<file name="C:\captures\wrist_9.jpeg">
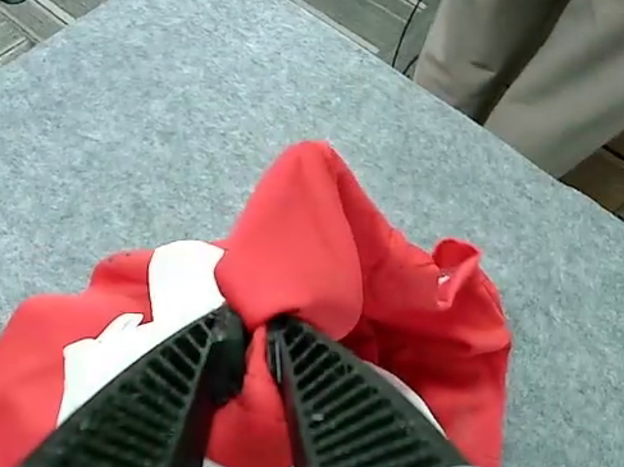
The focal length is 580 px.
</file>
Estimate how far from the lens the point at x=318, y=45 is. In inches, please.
About 19.5 inches
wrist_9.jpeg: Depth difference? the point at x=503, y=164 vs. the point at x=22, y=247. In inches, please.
About 2.8 inches
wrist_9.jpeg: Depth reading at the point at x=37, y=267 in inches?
About 14.9 inches
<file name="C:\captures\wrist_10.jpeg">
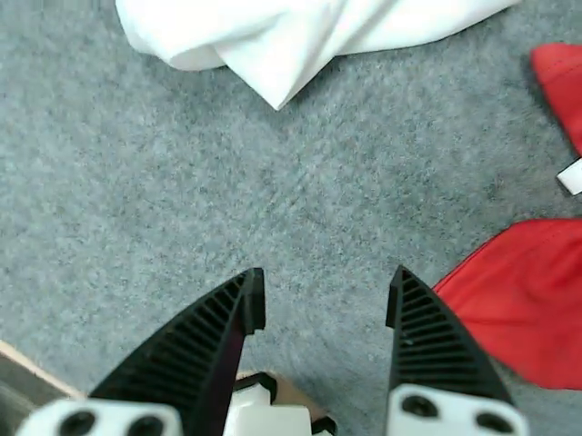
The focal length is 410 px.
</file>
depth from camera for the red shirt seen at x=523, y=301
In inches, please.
About 9.3 inches
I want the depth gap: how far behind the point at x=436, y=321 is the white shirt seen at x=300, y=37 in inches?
About 3.4 inches
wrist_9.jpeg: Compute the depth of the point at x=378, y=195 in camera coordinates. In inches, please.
About 17.0 inches
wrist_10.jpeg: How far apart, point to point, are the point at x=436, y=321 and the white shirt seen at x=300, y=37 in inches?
About 5.5 inches
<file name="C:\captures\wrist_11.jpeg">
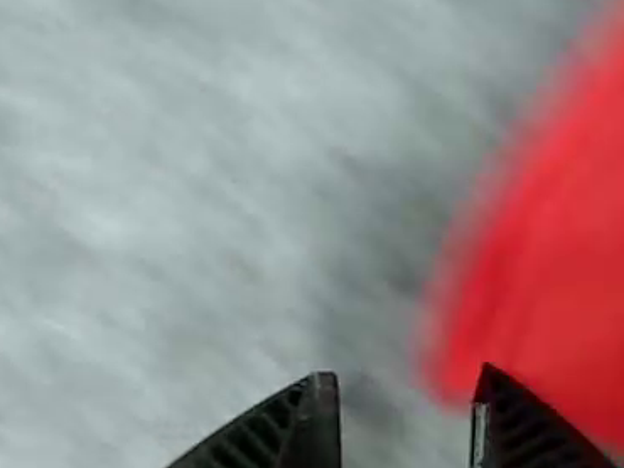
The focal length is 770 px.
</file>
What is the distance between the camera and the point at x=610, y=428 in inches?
About 5.2 inches
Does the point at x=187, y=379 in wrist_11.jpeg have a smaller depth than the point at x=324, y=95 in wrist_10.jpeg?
Yep
